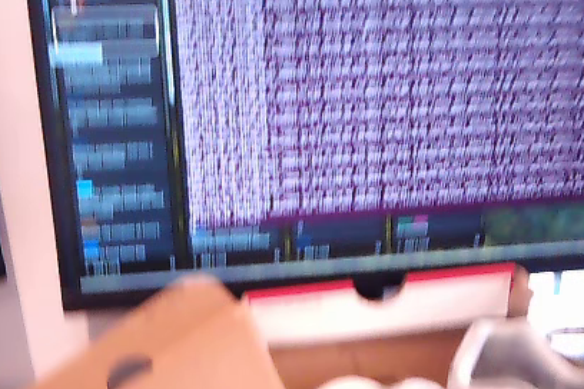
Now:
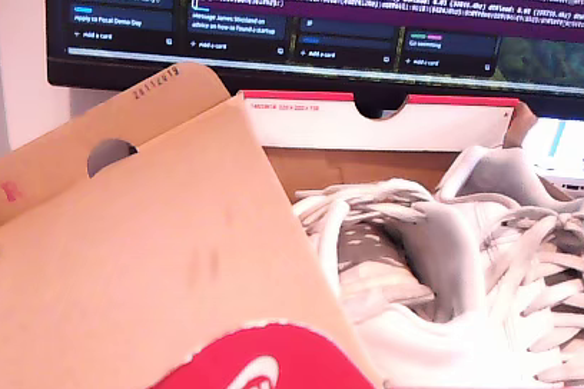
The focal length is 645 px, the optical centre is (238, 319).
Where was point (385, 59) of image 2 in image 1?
[377, 244]
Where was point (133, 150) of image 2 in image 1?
[148, 365]
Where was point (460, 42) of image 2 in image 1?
[445, 219]
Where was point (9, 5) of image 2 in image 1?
[23, 241]
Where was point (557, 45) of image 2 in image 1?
[541, 207]
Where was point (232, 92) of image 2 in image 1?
[238, 295]
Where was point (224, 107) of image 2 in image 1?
[230, 316]
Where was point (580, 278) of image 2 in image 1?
out of view
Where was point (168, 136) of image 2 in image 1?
[180, 348]
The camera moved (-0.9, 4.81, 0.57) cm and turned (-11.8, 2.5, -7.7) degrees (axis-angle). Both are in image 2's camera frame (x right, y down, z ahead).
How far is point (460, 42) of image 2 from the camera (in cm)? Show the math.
Match in image 1: (445, 219)
Lens distortion: small
Corrected for the turn = (445, 219) rotated by (11.8, -2.5, 7.7) degrees = (445, 108)
Parallax in y = 108 - 42 = 66 px
Pixels from centre = 108 - 319 = -211 px
Depth = (focal length * move down - pixels from centre * move ahead) / parallax = (645 * 4.81 - (-211) * 0.57) / 66 = (3102.45 - (-120.27)) / 66 = 3222.72 / 66 = 48.8 cm
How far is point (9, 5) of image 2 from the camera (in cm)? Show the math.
Match in image 1: (23, 241)
Lens distortion: small
Corrected for the turn = (23, 241) rotated by (11.8, -2.5, 7.7) degrees = (1, 66)
Parallax in y = 66 - 5 = 61 px
Pixels from centre = 66 - 319 = -253 px
Depth = (focal length * move down - pixels from centre * move ahead) / parallax = (645 * 4.81 - (-253) * 0.57) / 61 = (3102.45 - (-144.21)) / 61 = 3246.66 / 61 = 53.2 cm
